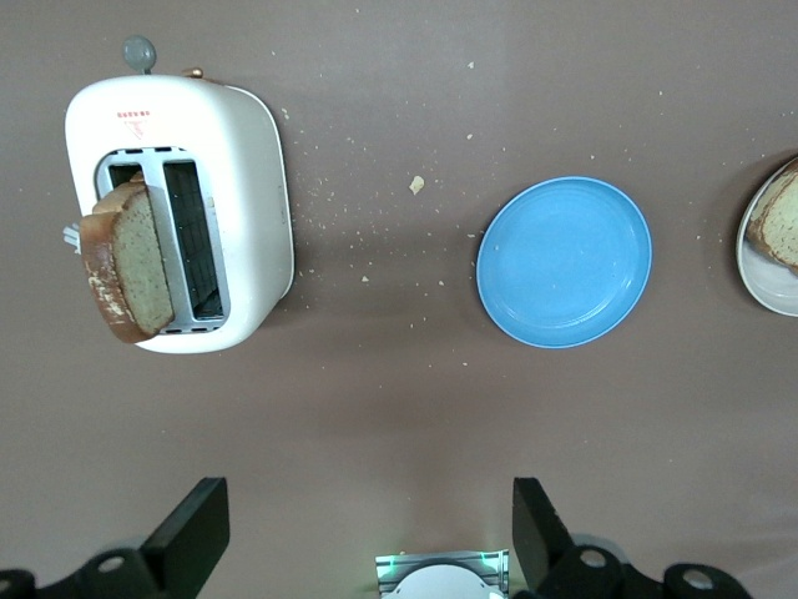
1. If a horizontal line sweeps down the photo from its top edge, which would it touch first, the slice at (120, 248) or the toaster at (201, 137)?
The toaster
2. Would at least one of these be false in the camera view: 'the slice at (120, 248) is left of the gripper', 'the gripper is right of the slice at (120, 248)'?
No
